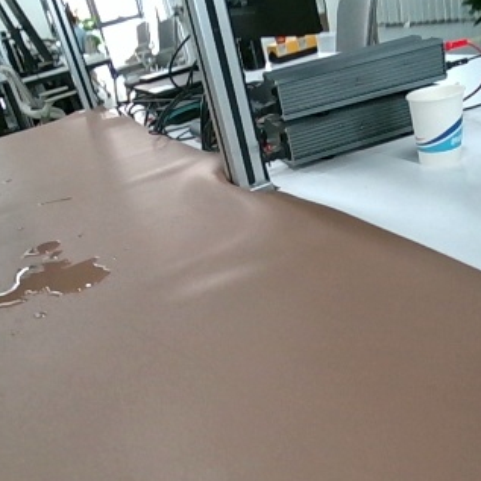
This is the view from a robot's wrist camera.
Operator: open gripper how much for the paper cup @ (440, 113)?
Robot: 6.1 cm.
